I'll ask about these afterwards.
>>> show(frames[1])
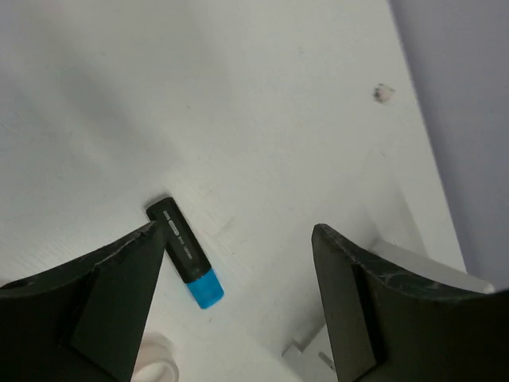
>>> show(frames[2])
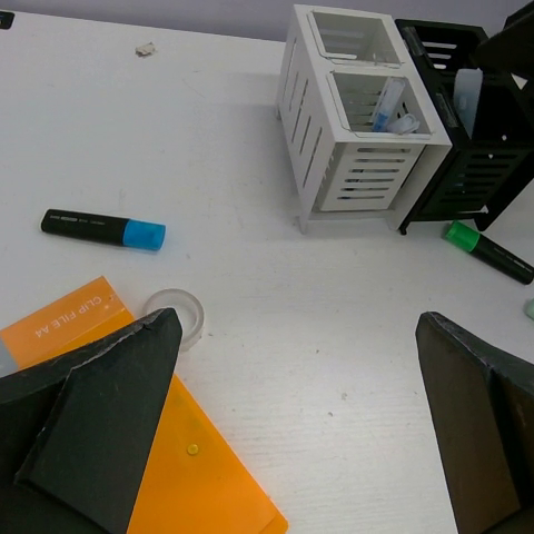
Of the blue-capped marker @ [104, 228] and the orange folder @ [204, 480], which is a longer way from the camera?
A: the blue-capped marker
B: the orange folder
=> A
